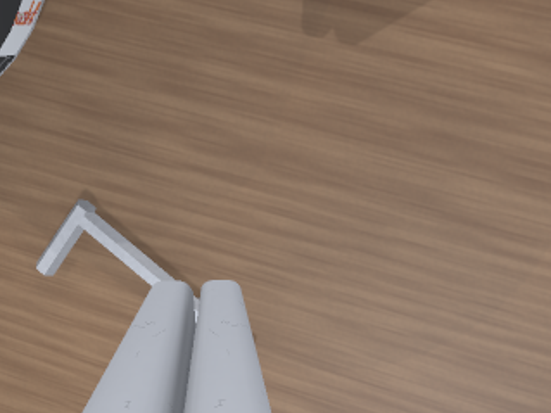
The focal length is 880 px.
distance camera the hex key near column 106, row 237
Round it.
The distance from the camera to the hex key near column 106, row 237 is 16 cm.
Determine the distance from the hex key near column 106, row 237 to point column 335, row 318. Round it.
The real-world distance between the hex key near column 106, row 237 and point column 335, row 318 is approximately 4 cm.
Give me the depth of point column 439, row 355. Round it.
The distance between the lens and point column 439, row 355 is 15 cm.
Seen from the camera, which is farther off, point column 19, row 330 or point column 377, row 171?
From the camera's viewpoint, the farther of point column 19, row 330 and point column 377, row 171 is point column 19, row 330.
